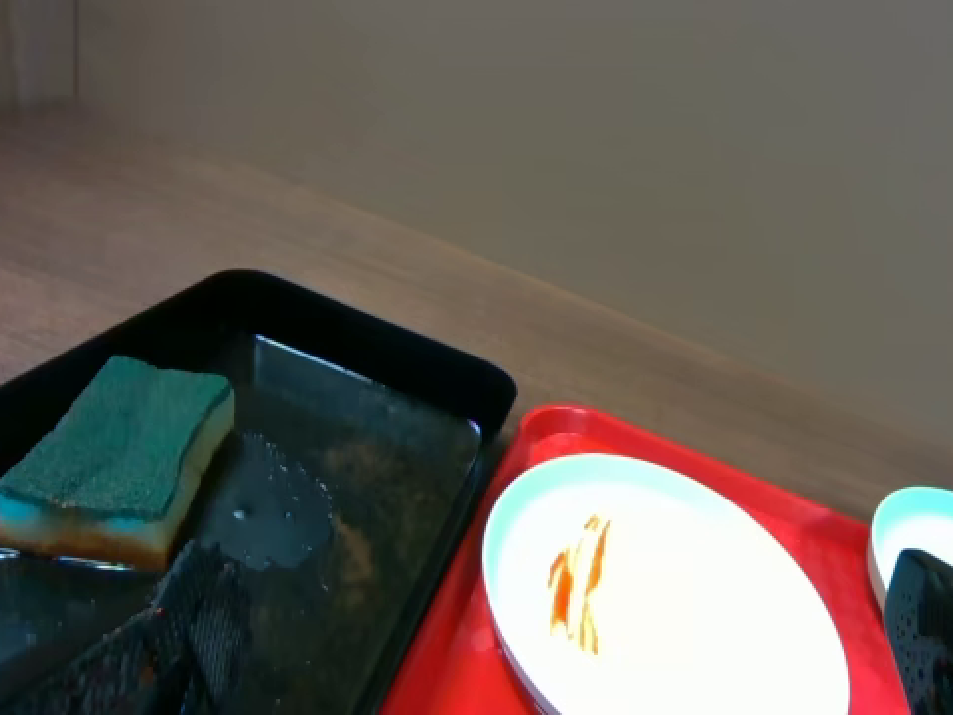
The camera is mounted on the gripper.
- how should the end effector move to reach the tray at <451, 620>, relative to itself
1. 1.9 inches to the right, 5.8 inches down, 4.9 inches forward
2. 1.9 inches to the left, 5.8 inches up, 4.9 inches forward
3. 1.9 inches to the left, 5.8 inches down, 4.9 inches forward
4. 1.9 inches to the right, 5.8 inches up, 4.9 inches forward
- 3
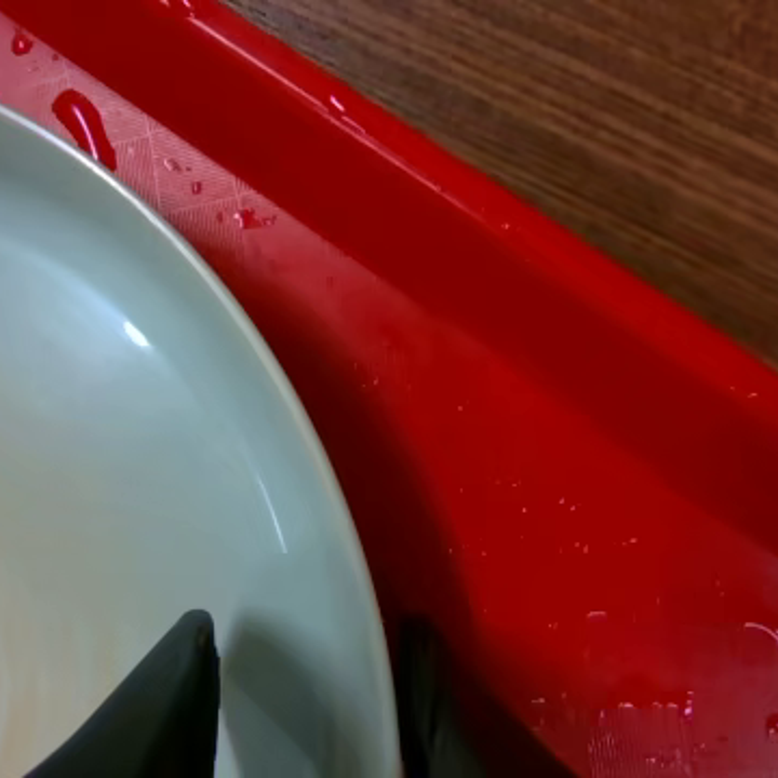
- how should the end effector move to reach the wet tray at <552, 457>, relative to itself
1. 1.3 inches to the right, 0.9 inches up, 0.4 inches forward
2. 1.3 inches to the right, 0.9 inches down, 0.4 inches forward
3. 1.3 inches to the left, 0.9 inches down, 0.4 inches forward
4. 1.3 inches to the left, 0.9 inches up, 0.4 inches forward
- 1
